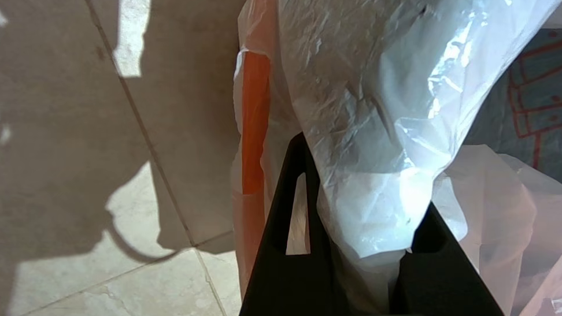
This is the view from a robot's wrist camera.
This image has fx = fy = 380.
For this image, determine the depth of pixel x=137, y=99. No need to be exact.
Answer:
approx. 32 centimetres
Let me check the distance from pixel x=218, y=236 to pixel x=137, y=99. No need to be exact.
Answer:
approx. 15 centimetres
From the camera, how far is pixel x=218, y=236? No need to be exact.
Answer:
approx. 38 centimetres
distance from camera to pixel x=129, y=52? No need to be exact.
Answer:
approx. 30 centimetres
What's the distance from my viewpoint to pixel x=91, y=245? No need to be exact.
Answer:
approx. 35 centimetres
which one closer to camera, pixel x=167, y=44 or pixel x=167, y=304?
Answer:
pixel x=167, y=44
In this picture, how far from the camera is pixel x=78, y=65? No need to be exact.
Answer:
approx. 30 centimetres
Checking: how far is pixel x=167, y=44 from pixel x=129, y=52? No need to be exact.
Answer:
approx. 3 centimetres
